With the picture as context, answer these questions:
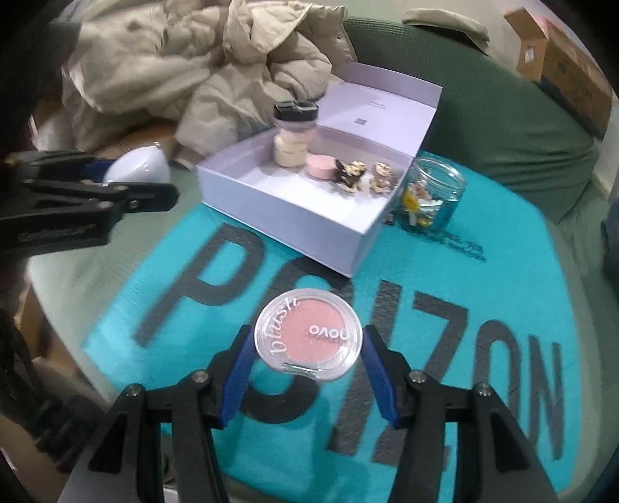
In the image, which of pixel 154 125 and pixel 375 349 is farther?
pixel 154 125

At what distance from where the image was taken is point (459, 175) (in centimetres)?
25.4

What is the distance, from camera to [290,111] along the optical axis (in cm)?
27.8

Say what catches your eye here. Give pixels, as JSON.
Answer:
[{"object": "clear round blush compact", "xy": [308, 335]}]

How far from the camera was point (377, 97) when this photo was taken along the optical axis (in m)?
0.390

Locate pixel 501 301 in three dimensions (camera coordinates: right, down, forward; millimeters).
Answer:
(248, 43, 226)

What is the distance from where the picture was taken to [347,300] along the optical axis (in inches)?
8.90

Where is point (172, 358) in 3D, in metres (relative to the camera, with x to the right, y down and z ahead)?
(-0.119, 0.080, 0.177)

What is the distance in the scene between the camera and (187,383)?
70mm

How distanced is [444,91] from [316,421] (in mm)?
640

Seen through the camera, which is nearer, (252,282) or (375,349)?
(375,349)

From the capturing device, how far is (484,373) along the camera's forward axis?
17.5 centimetres

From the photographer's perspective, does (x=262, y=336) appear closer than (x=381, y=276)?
Yes

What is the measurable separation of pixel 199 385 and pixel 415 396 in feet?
0.248

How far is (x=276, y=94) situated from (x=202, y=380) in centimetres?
44.8

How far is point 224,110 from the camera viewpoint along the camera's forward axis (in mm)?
337

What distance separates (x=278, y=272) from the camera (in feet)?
0.792

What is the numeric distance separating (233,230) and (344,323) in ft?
0.657
